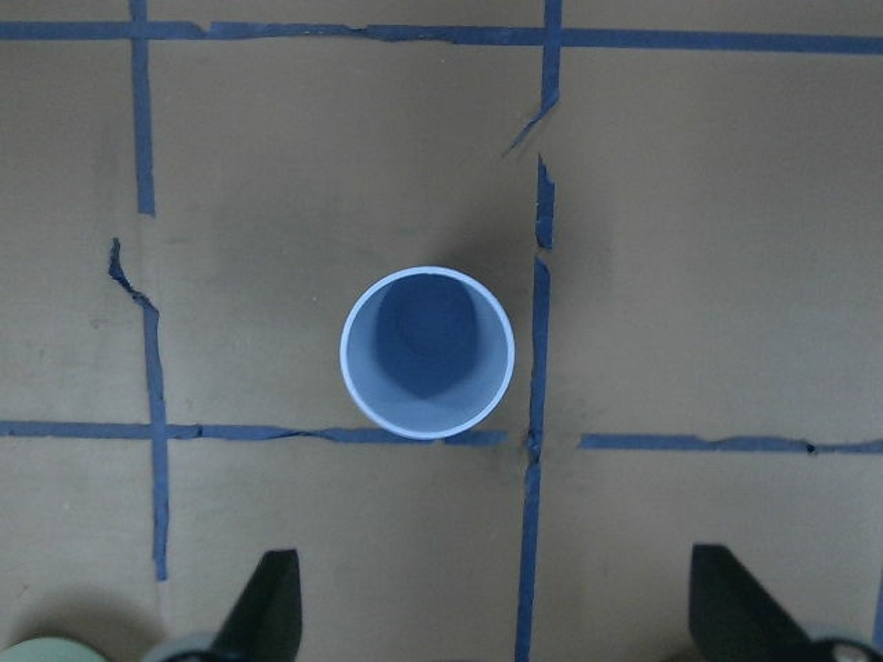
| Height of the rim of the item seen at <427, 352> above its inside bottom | 0.099m |
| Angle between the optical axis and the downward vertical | 10° |
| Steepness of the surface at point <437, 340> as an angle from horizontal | 1° |
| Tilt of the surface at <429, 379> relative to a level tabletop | 83° |
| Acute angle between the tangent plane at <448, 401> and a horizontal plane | 87° |
